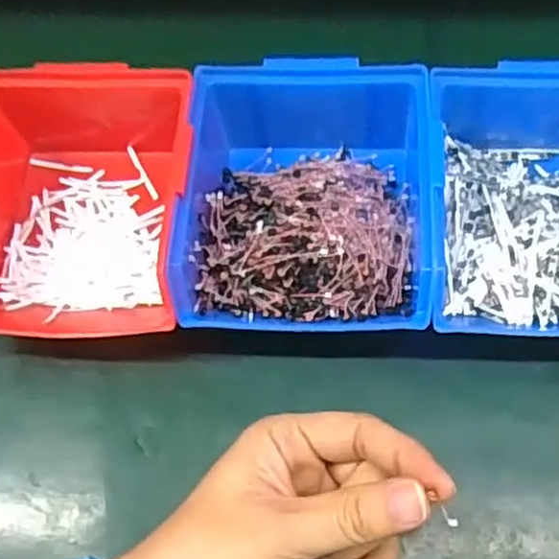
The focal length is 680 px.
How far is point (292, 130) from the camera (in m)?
0.324
